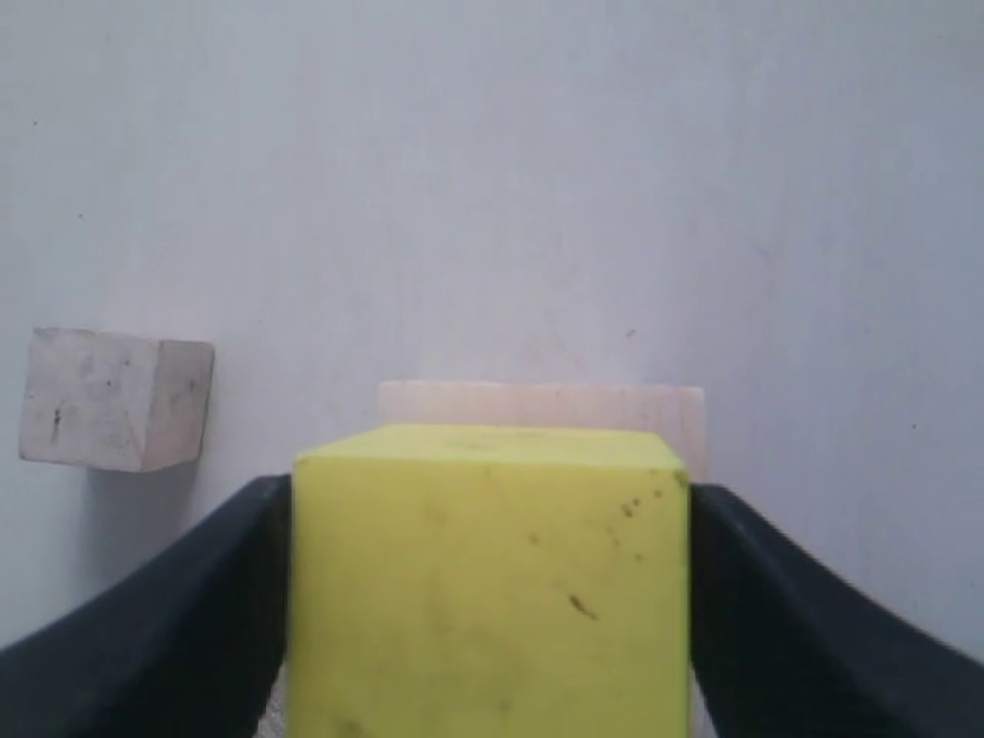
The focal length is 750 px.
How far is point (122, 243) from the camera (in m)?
0.27
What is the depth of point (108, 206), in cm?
26.5
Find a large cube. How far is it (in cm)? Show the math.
Pixel: (483, 529)
Endpoints: (292, 581), (686, 581)
Span in the image = 686 - 292 = 394 px
Actual span: about 5.1 cm
Depth = focal length * actual span / span in the image = 750 * 5.1 / 394 = 9.7 cm
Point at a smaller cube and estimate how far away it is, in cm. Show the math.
Pixel: (114, 400)
Endpoints: (109, 469), (122, 335)
Span in the image = sqrt((122 - 109)^2 + (469 - 335)^2) = 135 px
Actual span: about 3.9 cm
Depth = focal length * actual span / span in the image = 750 * 3.9 / 135 = 21.7 cm
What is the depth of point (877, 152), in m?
0.26
